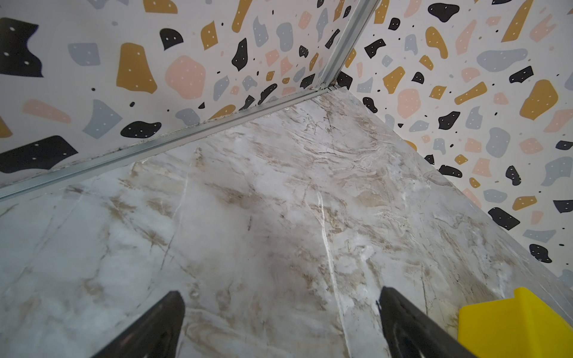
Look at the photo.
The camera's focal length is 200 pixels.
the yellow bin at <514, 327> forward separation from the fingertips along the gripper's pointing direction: 6 cm.
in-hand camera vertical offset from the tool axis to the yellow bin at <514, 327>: Down: 12 cm.
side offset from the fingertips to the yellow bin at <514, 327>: Right: 24 cm.
